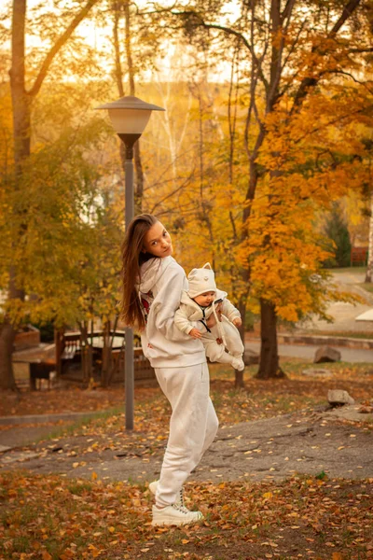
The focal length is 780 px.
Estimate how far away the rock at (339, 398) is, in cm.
883.6
